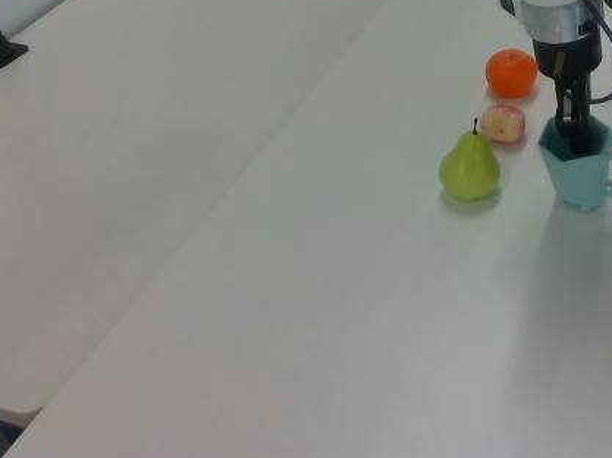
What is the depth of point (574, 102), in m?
0.998
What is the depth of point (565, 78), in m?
0.984
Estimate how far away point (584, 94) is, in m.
1.015
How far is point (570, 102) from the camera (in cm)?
99.7
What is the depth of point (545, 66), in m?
0.988
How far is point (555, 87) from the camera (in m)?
1.021
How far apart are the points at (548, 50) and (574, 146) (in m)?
0.151
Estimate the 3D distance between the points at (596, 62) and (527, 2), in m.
0.111
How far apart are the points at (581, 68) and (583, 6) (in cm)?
8.0
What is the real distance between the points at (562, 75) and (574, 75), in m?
0.013
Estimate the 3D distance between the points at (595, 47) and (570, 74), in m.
0.039
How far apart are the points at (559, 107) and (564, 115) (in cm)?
4.3
